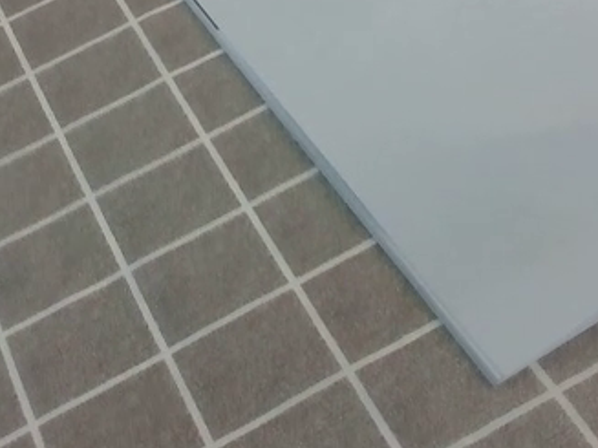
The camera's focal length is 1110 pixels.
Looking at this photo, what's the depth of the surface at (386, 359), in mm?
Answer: approx. 355 mm
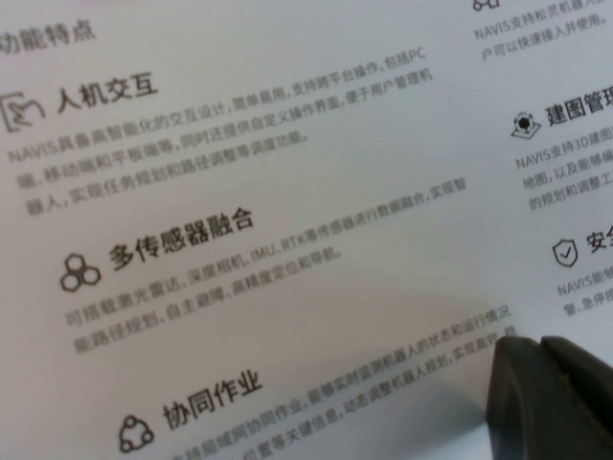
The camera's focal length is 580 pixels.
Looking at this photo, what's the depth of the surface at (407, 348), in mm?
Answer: approx. 122 mm
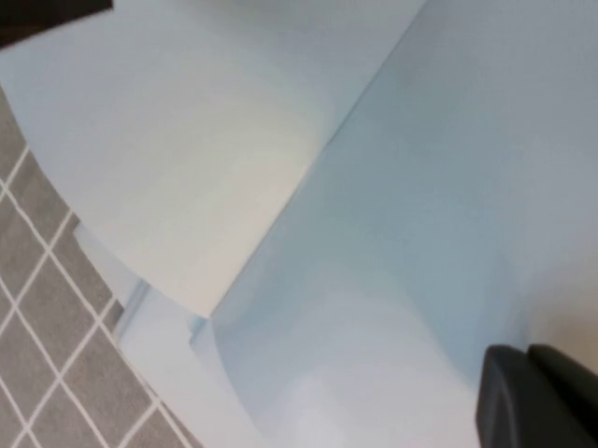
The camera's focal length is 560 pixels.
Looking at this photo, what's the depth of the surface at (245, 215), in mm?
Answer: approx. 189 mm
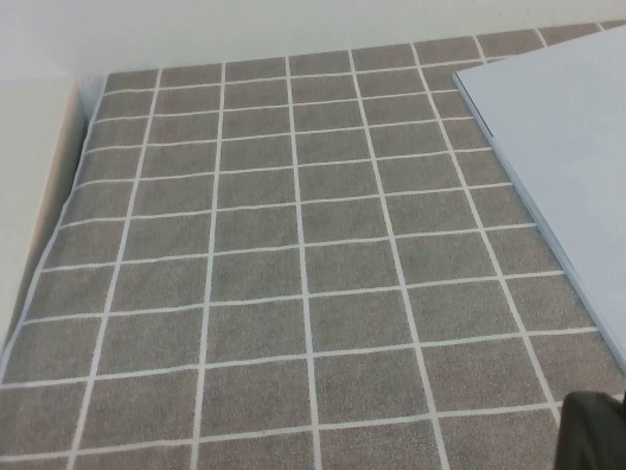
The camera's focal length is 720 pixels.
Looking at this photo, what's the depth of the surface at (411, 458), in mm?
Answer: approx. 281 mm
